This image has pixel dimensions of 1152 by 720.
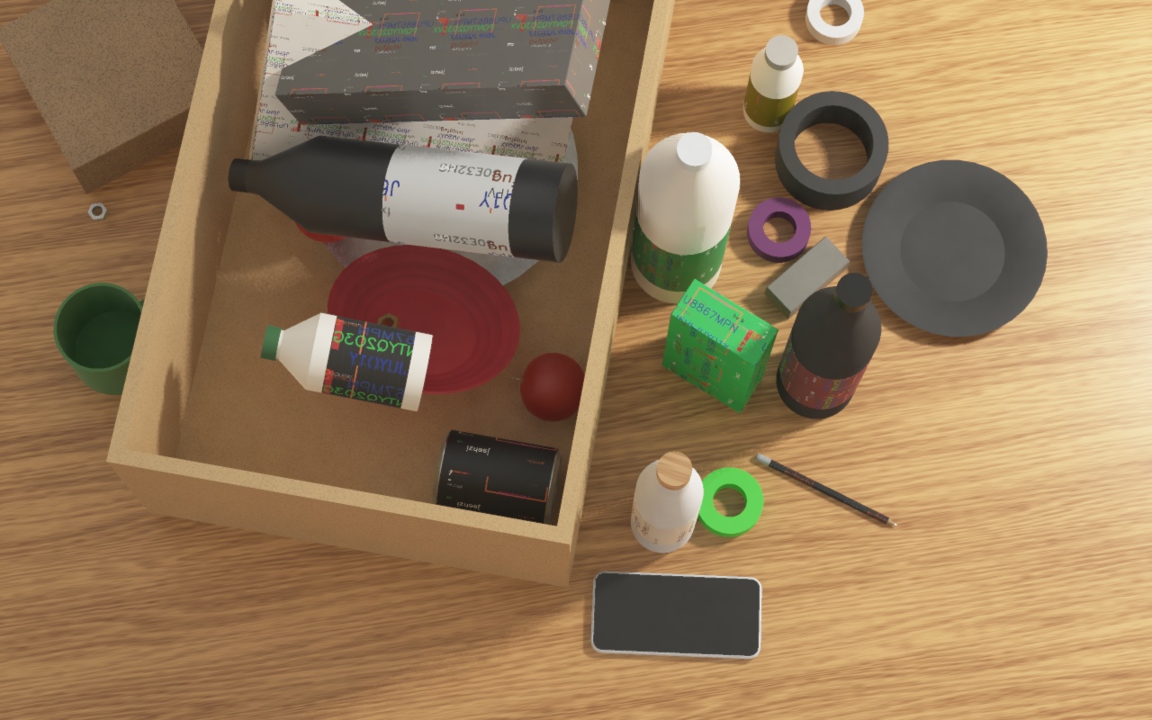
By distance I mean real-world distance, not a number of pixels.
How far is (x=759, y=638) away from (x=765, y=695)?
5.2 centimetres

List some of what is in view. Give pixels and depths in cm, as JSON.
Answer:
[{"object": "plate", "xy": [954, 247], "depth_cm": 227.9}, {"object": "box", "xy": [717, 346], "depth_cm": 208.1}]

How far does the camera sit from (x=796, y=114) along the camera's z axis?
2266 mm

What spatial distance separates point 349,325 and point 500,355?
173 mm

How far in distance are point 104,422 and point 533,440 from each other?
40.7 centimetres

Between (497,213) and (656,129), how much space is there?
32.4 centimetres

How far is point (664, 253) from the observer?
212.4 cm

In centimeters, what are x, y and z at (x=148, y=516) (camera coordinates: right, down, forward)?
(-40.2, 14.7, 220.7)

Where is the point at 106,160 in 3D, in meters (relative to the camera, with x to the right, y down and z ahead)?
(-0.448, -0.190, 2.243)

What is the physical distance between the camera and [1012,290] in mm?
2261

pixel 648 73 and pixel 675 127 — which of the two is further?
pixel 675 127

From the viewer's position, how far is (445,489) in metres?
2.15

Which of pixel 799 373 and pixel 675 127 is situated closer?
pixel 799 373

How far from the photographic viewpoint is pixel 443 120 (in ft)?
6.81

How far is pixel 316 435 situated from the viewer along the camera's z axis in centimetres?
222.6

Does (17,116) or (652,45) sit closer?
(652,45)

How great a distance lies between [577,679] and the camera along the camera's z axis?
217.1 cm

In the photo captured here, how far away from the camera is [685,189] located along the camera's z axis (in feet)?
6.59
